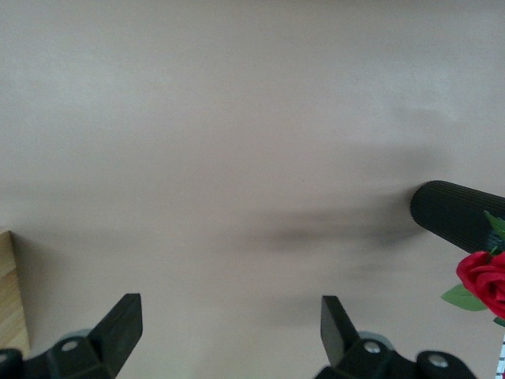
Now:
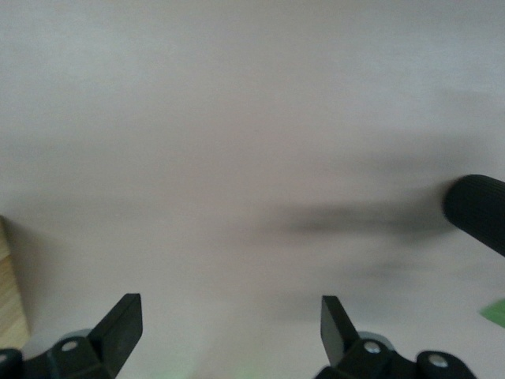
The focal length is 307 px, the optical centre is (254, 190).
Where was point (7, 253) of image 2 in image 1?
[14, 266]
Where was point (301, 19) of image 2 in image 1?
[274, 53]
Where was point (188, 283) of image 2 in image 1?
[183, 291]
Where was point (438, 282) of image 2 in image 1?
[414, 281]
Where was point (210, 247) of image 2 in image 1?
[202, 255]
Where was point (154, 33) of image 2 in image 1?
[151, 67]
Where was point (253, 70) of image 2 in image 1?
[236, 96]
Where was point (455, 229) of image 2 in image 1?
[423, 230]
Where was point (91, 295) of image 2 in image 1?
[91, 306]
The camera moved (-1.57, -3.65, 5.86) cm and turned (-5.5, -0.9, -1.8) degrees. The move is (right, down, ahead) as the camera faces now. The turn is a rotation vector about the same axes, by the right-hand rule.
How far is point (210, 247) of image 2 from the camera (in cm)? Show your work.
Match in image 1: (202, 255)
Lens distortion: small
Without the rotation = (202, 255) rotated by (5.5, 0.9, 1.8) degrees = (206, 223)
Disparity in y = 223 - 247 = -24 px
Pixels from centre = 223 - 190 = 33 px
Depth = (focal length * move down - pixels from centre * move ahead) / disparity = (307 * (-3.65) - 33 * 5.86) / (-24) = (-1120.55 - 193.38) / (-24) = -1313.93 / (-24) = 54.7 cm
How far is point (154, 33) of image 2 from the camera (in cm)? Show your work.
Match in image 1: (151, 67)
Lens distortion: small
Without the rotation = (151, 67) rotated by (5.5, 0.9, 1.8) degrees = (156, 29)
Disparity in y = 29 - 33 = -4 px, too small to triangulate
Depth ≈ 43.1 cm
